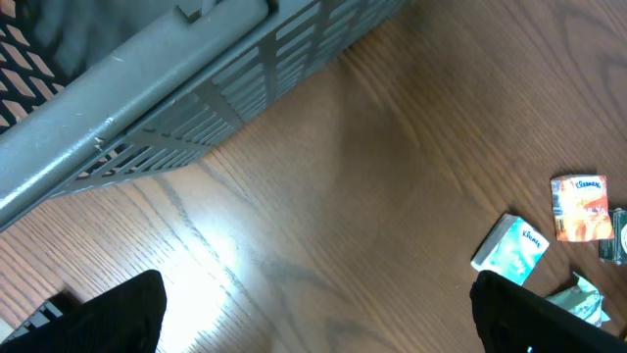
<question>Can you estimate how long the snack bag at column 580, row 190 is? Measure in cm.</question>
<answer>~7.5 centimeters</answer>
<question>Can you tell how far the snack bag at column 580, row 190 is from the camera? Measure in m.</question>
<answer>~0.353 meters</answer>
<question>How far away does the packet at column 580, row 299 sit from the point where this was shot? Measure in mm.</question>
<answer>~356 millimeters</answer>
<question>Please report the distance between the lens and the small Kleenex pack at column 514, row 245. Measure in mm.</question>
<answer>~347 millimeters</answer>
